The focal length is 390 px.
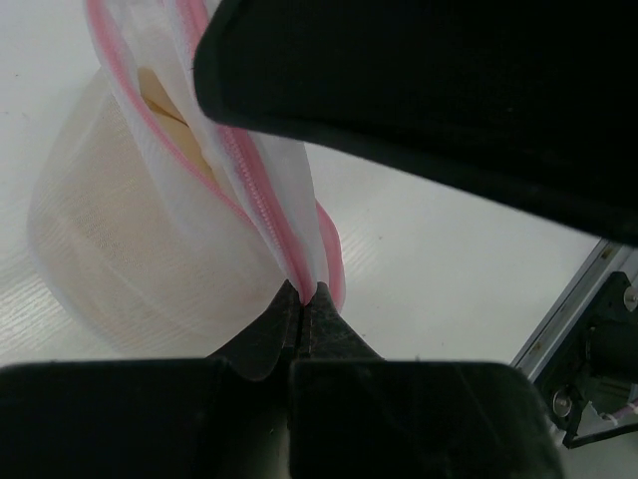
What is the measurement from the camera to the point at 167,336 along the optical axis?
0.252m

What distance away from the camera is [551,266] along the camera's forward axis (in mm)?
423

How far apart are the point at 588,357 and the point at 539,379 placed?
73mm

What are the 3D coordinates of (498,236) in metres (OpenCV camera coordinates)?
(0.177, -0.009, 0.389)

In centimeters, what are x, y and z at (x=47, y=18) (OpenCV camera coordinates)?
(-16.4, -13.5, 23.0)

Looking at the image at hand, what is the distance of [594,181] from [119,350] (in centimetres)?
26.3

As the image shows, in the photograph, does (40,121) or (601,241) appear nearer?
(40,121)

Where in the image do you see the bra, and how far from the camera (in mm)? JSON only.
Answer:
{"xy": [164, 103], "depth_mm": 251}

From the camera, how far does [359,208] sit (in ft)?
1.048

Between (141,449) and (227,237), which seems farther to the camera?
(227,237)

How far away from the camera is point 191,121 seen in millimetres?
255

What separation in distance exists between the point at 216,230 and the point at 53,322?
0.109 metres

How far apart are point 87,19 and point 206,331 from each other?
0.691ft

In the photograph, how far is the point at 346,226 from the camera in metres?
0.314

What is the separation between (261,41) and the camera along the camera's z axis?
5.8 centimetres

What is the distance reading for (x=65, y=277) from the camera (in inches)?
8.97

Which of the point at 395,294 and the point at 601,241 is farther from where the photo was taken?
the point at 601,241

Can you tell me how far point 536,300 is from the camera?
41.0 centimetres
